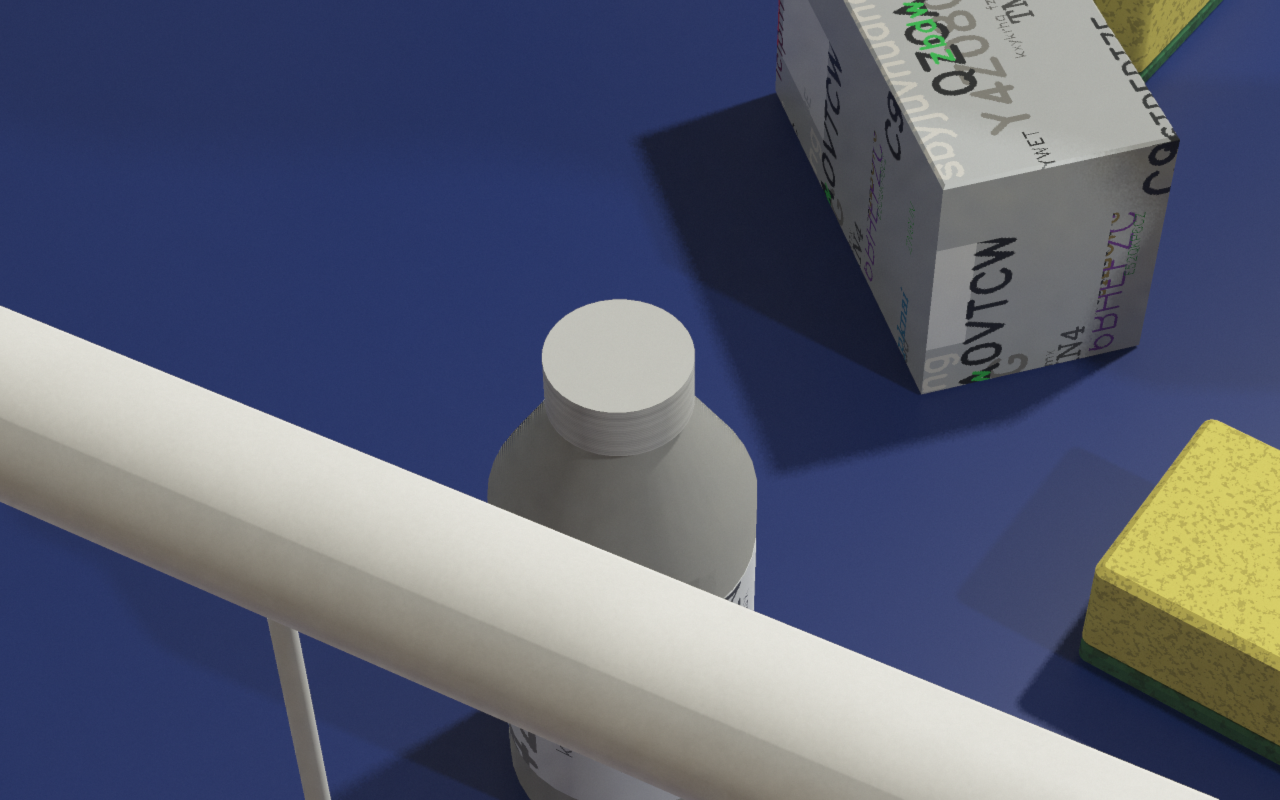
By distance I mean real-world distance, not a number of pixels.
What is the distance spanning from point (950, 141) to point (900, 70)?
0.028m

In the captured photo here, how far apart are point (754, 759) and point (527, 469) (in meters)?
0.206

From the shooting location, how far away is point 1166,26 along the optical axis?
2.413 ft

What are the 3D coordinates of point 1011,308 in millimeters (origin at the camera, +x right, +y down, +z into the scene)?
(96, -24, 648)

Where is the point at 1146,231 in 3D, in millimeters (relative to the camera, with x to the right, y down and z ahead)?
(129, -43, 641)

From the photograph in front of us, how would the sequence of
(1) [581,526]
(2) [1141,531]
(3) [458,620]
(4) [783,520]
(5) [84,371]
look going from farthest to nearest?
(4) [783,520], (2) [1141,531], (1) [581,526], (5) [84,371], (3) [458,620]

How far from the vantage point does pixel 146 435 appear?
338mm

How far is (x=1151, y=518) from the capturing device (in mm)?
591

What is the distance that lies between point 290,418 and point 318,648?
0.075 metres

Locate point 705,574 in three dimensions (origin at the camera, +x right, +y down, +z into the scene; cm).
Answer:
(1.3, 3.5, 51.0)

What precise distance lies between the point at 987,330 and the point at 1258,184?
11.5cm

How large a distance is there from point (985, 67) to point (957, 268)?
0.052 meters

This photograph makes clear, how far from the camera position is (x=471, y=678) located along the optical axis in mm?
323

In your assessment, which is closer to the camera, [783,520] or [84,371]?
[84,371]

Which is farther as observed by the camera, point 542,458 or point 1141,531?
point 1141,531

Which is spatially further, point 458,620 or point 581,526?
point 581,526

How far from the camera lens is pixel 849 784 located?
11.98 inches

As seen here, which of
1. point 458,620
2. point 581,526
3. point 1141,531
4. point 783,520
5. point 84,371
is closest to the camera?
point 458,620

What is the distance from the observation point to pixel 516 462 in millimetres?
514

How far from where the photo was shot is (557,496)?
50.3 centimetres

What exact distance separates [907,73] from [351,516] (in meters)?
0.339

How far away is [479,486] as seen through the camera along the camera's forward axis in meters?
0.646

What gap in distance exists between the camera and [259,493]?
332 millimetres
